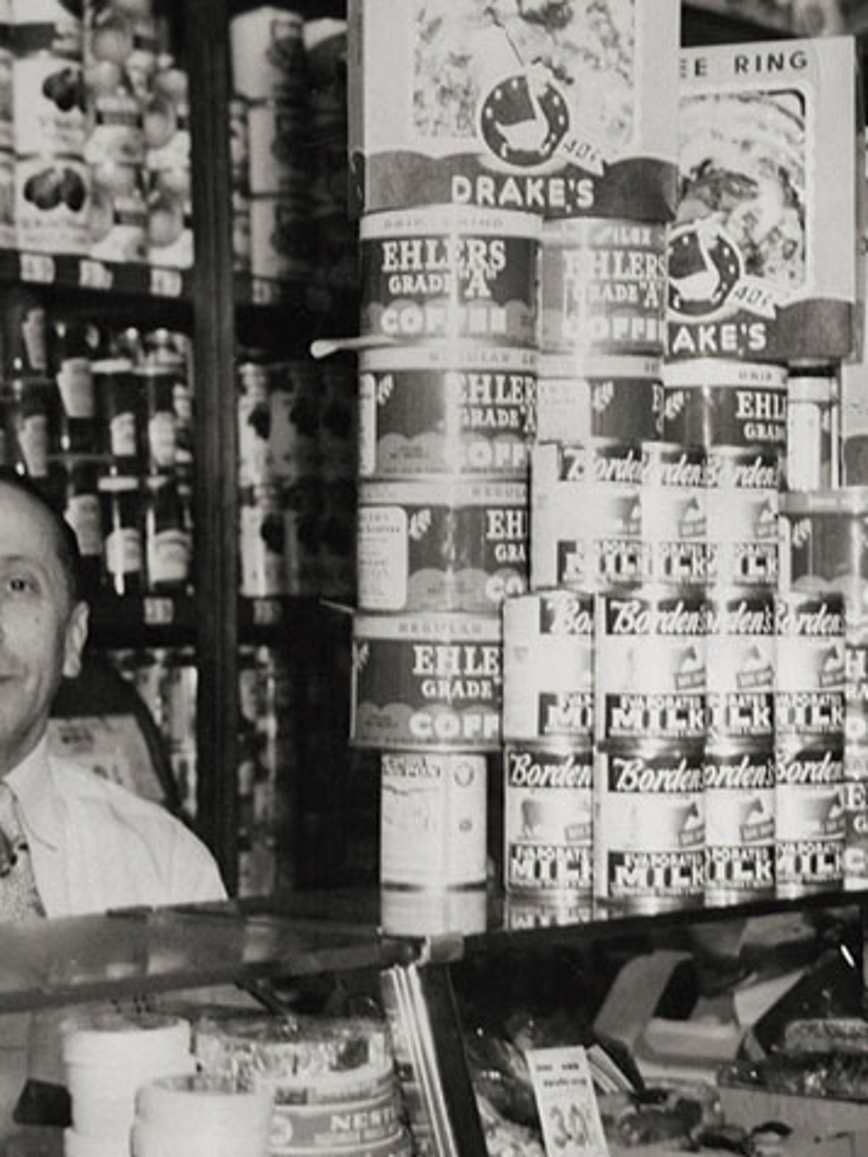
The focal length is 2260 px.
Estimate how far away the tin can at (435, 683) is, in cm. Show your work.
Opposite edges: (350, 682), (502, 682)
Actual size ≈ 13.5 cm
Size in the image = 502 − 350 = 152 px
Depth = focal length × actual size ÷ size in the image = 2260 × 13.5 ÷ 152 = 200.7 cm
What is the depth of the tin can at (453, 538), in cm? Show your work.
Opposite edges: (356, 543), (529, 543)
Actual size ≈ 15.6 cm
Size in the image = 529 − 356 = 173 px
Depth = focal length × actual size ÷ size in the image = 2260 × 15.6 ÷ 173 = 203.8 cm
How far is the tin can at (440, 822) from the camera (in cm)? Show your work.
Opposite edges: (434, 752), (434, 893)
Actual size ≈ 12.4 cm
Size in the image = 893 − 752 = 141 px
Depth = focal length × actual size ÷ size in the image = 2260 × 12.4 ÷ 141 = 198.8 cm
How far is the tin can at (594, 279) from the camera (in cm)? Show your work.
Opposite edges: (593, 217), (593, 356)
Actual size ≈ 12.8 cm
Size in the image = 356 − 217 = 139 px
Depth = focal length × actual size ÷ size in the image = 2260 × 12.8 ÷ 139 = 208.1 cm
